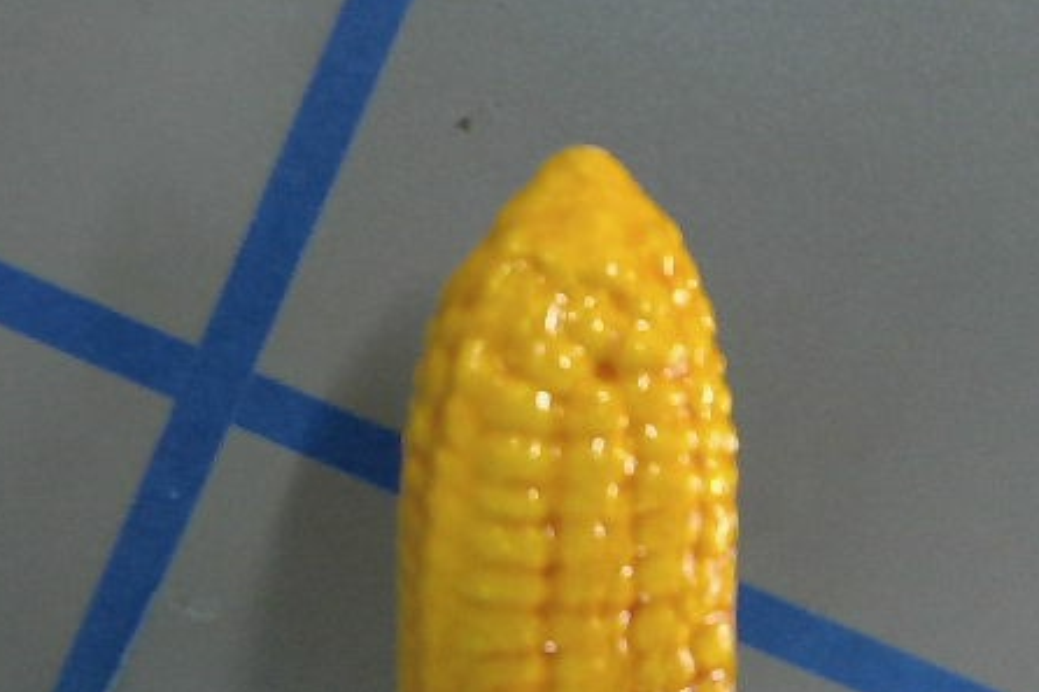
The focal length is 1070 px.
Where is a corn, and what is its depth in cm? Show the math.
Position in the image: (569, 497)
Opposite edges: (404, 490), (734, 490)
Apparent size = 734 − 404 = 330 px
True size ≈ 4.0 cm
Distance from the camera = focal length × true size ÷ apparent size = 1070 × 4.0 ÷ 330 = 13.0 cm
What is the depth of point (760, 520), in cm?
18.3
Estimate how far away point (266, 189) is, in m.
0.178
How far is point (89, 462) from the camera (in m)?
0.181
